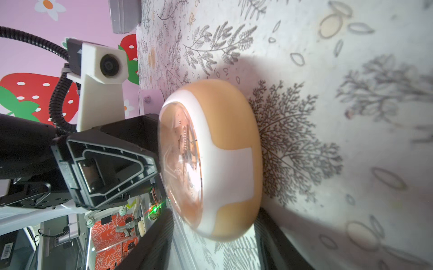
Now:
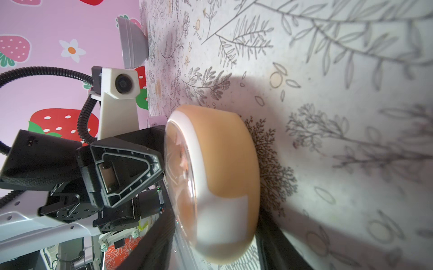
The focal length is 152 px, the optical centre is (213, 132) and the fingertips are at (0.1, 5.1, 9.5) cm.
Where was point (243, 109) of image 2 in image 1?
[270, 72]
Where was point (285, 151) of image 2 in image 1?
[330, 122]
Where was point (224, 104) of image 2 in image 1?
[241, 68]
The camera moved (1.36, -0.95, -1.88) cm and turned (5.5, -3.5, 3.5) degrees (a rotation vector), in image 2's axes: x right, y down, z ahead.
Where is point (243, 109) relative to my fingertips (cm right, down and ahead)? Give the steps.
In image 1: (270, 72)
Lens distortion: small
Without the rotation = (270, 72) rotated by (-5.5, 3.5, -3.5) degrees = (275, 84)
Parallax in x = 275 - 243 = 32 px
Pixels from centre = 275 - 213 = 62 px
Depth = (focal length · move right - pixels from centre · move ahead) / parallax = (152 · 1.36 - 62 · (-1.88)) / 32 = (206.72 - (-116.56)) / 32 = 323.28 / 32 = 10.1 cm
Right of the camera = (x - centre x) · depth / focal length = (243 - 213) · 10.1 / 152 = 2.0 cm
Down from the camera = (y - centre y) · depth / focal length = (109 - 132) · 10.1 / 152 = -1.5 cm
From the fingertips = (right, down, depth) - fingertips = (2.0, -1.5, 10.1) - (0.1, 5.1, 9.5) = (1.9, -6.6, 0.6) cm
Between the fingers? no
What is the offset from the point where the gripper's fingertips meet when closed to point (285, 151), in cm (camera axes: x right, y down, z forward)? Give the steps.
In image 1: (330, 122)
Lens distortion: small
Without the rotation = (330, 122) rotated by (-5.5, 3.5, -3.5) degrees = (345, 129)
Parallax in x = 345 - 285 = 60 px
Pixels from centre = 345 - 213 = 132 px
Depth = (focal length · move right - pixels from centre · move ahead) / parallax = (152 · 1.36 - 132 · (-1.88)) / 60 = (206.72 - (-248.16)) / 60 = 454.88 / 60 = 7.6 cm
Right of the camera = (x - centre x) · depth / focal length = (285 - 213) · 7.6 / 152 = 3.6 cm
Down from the camera = (y - centre y) · depth / focal length = (151 - 132) · 7.6 / 152 = 1.0 cm
From the fingertips = (right, down, depth) - fingertips = (3.6, 1.0, 7.6) - (0.1, 5.1, 9.5) = (3.5, -4.1, -1.9) cm
Between the fingers? no
